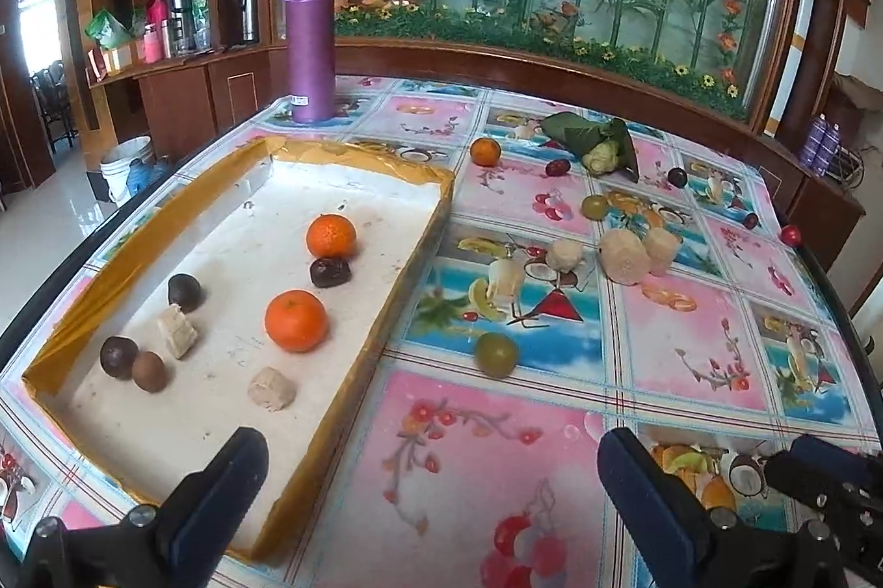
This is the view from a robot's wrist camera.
Operator: To carry something from the round brown fruit at x=150, y=370 over to the dark wrinkled fruit at x=327, y=270, which direction in the camera image does the arm travel, right or left?
Options: left | right
Robot: right
Operator: Suppose a coordinate system puts the round brown fruit at x=150, y=370 at a higher x than the orange at x=294, y=317. Toward which image side, right or left, does x increase?
Options: right | left
Robot: left
Operator: Would choosing the orange at x=294, y=317 be an error if the request was for whichever of the orange at x=294, y=317 and the dark round fruit at x=118, y=353 is further right in the image?
Options: yes | no
Robot: no
